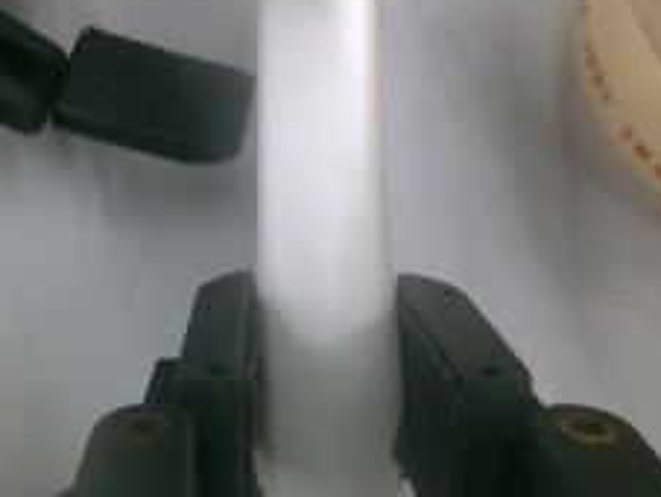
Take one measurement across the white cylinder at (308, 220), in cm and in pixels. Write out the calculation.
Real size: about 1.7 cm
Opposite edges: (257, 221), (386, 219)
Size in the image = sqrt((386 - 257)^2 + (221 - 219)^2) = 129 px
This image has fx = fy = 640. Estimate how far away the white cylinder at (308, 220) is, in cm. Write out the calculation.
Depth = focal length * real size / size in the image = 640 * 1.7 / 129 = 8.4 cm
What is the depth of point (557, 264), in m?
0.144
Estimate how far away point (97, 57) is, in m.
0.136
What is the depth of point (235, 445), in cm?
7.1
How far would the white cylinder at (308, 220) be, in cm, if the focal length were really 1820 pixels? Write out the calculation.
Depth = focal length * real size / size in the image = 1820 * 1.7 / 129 = 24.0 cm
